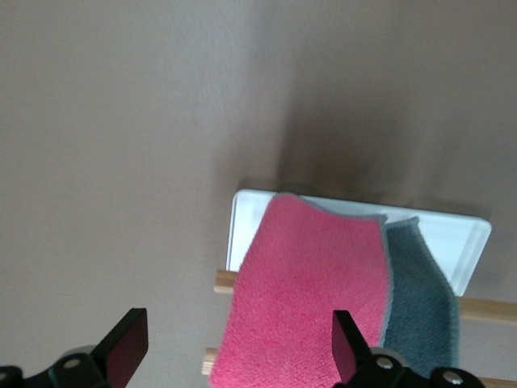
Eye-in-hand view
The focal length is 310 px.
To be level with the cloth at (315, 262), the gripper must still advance 5 cm.
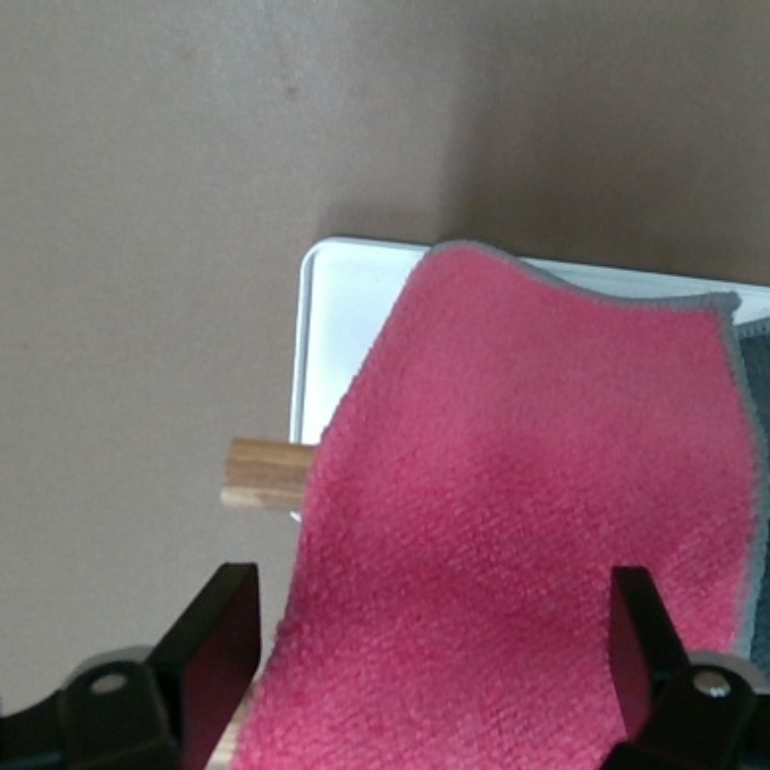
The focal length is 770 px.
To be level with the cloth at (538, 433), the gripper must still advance 1 cm.
